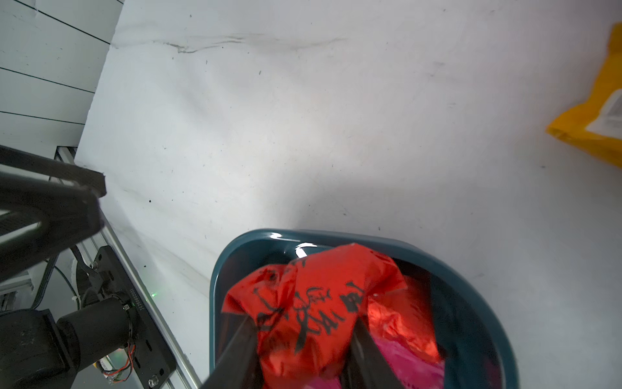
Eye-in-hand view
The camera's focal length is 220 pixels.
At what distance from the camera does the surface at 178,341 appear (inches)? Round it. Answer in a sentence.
I'd estimate 10 inches.
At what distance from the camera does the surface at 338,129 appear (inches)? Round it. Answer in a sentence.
I'd estimate 7 inches.
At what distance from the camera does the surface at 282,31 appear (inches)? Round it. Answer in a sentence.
I'd estimate 8 inches.
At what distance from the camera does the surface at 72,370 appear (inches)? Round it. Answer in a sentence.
I'd estimate 9 inches.
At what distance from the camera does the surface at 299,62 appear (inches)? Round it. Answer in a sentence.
I'd estimate 7 inches.
